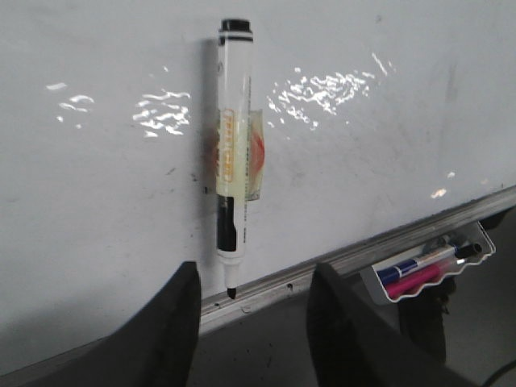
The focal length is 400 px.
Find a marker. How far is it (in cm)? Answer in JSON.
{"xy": [235, 35], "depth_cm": 17.1}
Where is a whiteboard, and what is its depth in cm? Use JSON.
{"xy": [385, 98], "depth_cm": 26.0}
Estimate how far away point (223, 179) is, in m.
0.19
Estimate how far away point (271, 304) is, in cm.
24.7
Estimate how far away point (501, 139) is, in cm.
34.2
